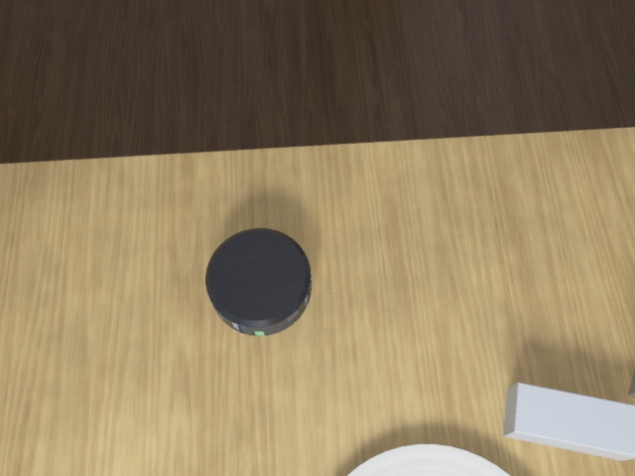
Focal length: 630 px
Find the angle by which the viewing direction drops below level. 67 deg
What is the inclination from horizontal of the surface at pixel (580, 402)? 0 deg
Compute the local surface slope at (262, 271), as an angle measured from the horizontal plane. 0 deg
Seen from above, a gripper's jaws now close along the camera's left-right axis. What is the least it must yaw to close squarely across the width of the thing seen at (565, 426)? 77 deg
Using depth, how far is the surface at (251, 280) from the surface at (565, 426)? 25.8 centimeters
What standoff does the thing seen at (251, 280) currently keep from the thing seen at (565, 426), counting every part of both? 17.3 centimeters
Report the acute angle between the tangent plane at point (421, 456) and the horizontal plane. 28 deg
